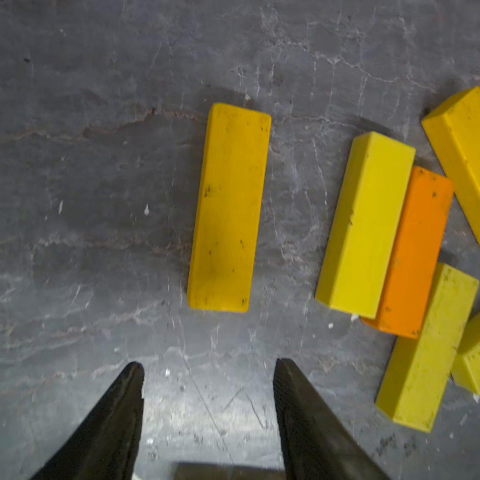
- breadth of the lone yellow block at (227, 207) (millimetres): 30
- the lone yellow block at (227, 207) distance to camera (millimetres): 127
